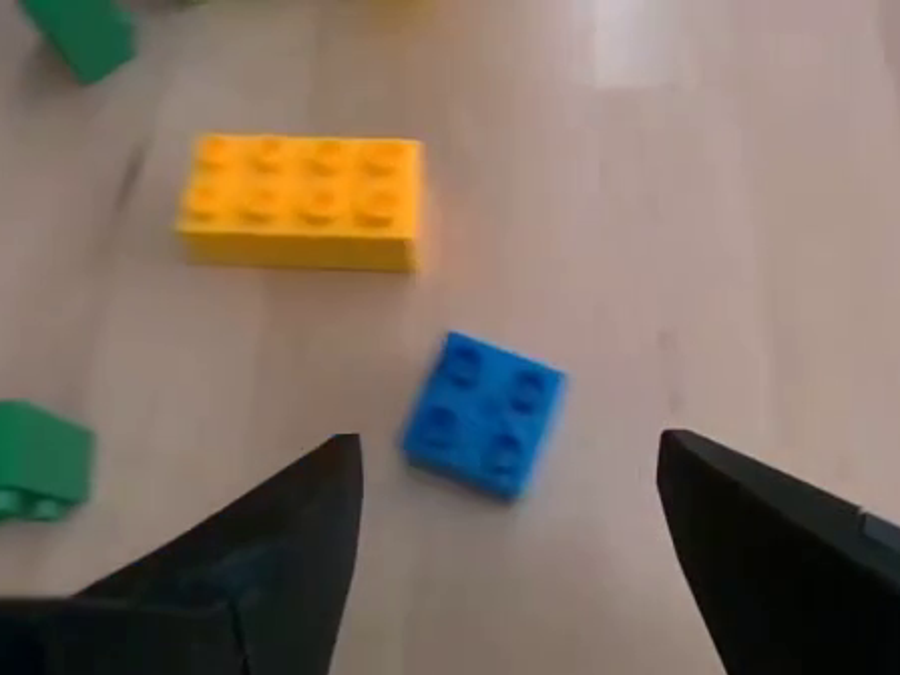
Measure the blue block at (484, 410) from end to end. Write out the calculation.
Real size ≈ 3.3 cm
Endpoints: (458, 481), (507, 351)
Apparent size = √((507 − 458)² + (481 − 351)²) = 139 px
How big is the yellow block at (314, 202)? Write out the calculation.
Real size ≈ 6.2 cm
Endpoints: (184, 199), (419, 205)
Apparent size = √((419 − 184)² + (205 − 199)²) = 235 px
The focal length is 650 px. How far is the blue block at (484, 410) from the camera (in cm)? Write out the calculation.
Distance = focal length × real size / apparent size = 650 × 3.3 / 139 = 15.4 cm
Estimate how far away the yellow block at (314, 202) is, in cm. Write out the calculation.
Distance = focal length × real size / apparent size = 650 × 6.2 / 235 = 17.1 cm
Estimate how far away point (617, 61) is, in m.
0.212
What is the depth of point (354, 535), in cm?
9.9
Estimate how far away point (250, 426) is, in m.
0.174
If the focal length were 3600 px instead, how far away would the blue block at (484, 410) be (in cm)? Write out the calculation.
Distance = focal length × real size / apparent size = 3600 × 3.3 / 139 = 85.5 cm
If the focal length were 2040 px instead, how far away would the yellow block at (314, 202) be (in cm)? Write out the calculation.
Distance = focal length × real size / apparent size = 2040 × 6.2 / 235 = 53.8 cm
